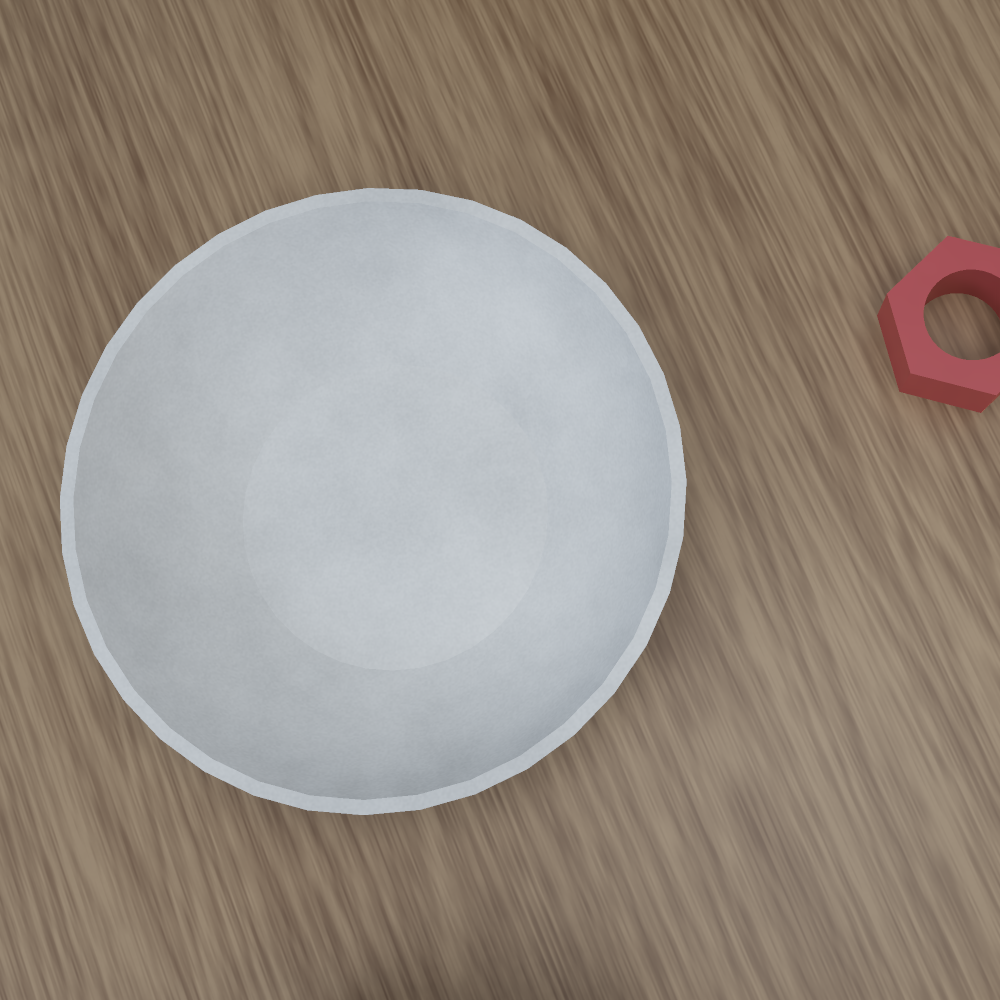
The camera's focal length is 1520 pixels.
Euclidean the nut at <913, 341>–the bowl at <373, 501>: 12.5 cm
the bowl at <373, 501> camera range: 35.0 cm
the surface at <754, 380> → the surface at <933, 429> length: 4.1 cm
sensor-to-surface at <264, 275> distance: 34.0 cm
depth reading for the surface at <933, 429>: 34.3 cm
